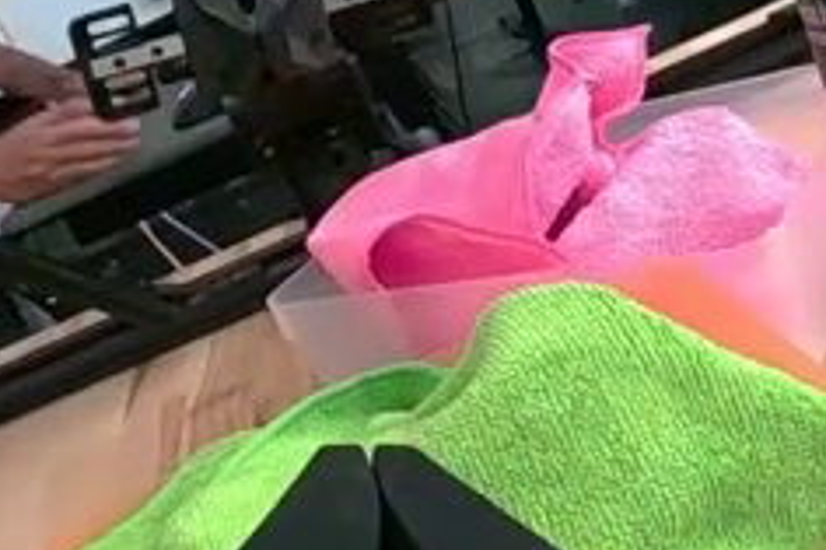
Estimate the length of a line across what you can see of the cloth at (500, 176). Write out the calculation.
Physical size ≈ 20.9 cm
Opposite edges: (323, 218), (739, 121)
Size in the image = √((739 − 323)² + (218 − 121)²) = 427 px
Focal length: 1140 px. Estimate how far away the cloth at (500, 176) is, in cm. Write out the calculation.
Distance = focal length × physical size ÷ size in the image = 1140 × 20.9 ÷ 427 = 55.8 cm
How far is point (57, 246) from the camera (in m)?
1.20
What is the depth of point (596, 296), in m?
0.28
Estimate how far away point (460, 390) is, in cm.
28.1
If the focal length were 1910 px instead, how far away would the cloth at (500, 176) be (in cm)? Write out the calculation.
Distance = focal length × physical size ÷ size in the image = 1910 × 20.9 ÷ 427 = 93.5 cm
